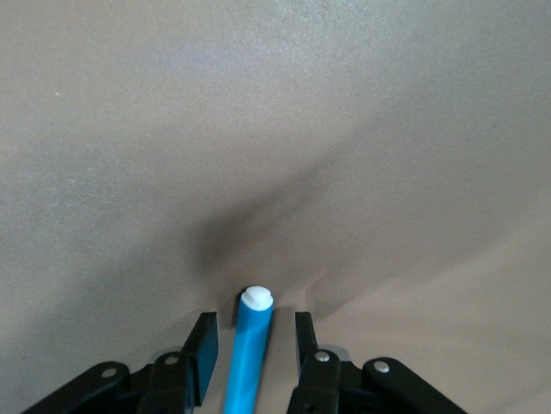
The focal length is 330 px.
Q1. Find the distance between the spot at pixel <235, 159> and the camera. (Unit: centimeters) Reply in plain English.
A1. The spot at pixel <235, 159> sits 14.6 cm from the camera.

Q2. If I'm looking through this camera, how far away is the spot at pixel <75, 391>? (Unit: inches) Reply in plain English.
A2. Measured from the camera, the spot at pixel <75, 391> is 3.9 in away.

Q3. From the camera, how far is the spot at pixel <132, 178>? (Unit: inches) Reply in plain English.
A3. The spot at pixel <132, 178> appears at a camera distance of 5.7 in.

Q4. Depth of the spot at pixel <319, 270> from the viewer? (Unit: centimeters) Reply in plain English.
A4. The z-distance from the camera to the spot at pixel <319, 270> is 16.6 cm.

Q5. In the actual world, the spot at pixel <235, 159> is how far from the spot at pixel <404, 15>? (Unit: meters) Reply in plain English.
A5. From the spot at pixel <235, 159> to the spot at pixel <404, 15> it is 0.091 m.

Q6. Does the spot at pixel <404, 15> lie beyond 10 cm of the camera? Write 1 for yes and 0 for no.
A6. 1

